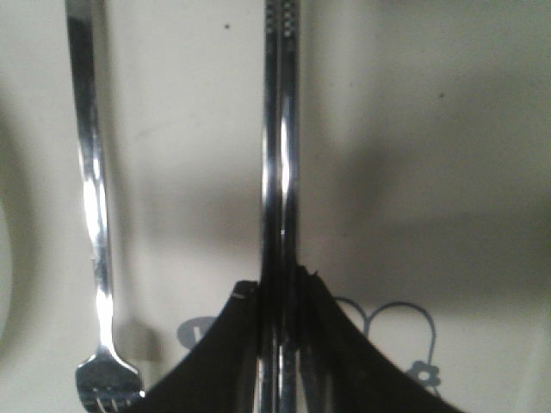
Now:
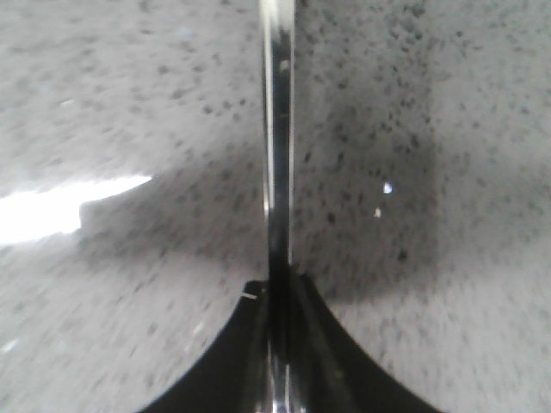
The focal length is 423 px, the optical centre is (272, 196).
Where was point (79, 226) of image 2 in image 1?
out of view
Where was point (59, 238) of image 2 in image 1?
out of view
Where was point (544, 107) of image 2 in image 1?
out of view
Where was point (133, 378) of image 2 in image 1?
out of view
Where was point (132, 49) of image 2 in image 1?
out of view
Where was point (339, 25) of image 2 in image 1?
out of view
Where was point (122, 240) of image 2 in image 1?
out of view
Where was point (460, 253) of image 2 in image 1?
out of view
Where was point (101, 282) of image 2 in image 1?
out of view
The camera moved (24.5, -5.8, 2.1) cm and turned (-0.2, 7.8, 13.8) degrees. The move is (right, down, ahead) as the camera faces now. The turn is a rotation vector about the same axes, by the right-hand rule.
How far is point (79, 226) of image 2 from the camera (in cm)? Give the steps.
Match in image 1: out of view, so can't triangulate
Estimated depth ≈ 12.2 cm
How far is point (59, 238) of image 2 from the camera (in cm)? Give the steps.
Match in image 1: out of view, so can't triangulate
Estimated depth ≈ 12.3 cm
